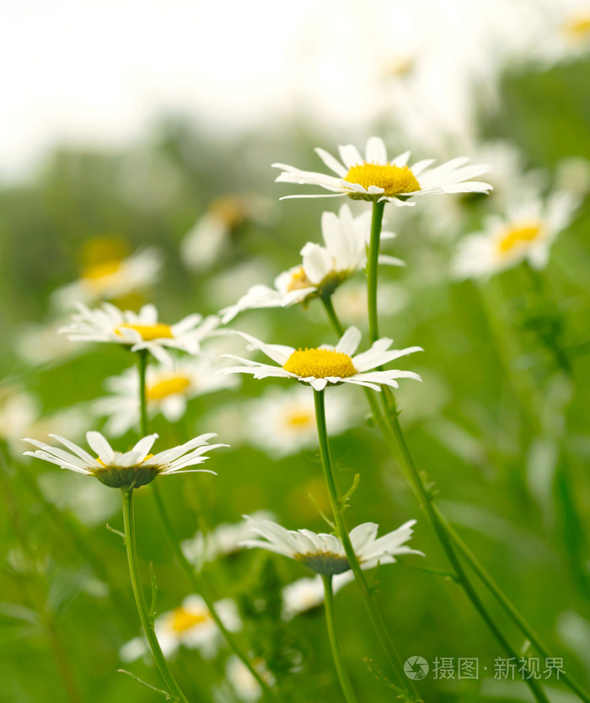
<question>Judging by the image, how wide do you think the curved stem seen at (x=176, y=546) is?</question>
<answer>0.2 centimeters</answer>
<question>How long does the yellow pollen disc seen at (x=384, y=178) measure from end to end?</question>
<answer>1.6 centimeters</answer>
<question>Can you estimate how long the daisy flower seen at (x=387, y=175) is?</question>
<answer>4.8 centimeters</answer>
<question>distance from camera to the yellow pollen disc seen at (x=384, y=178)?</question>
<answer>24.9 centimeters</answer>
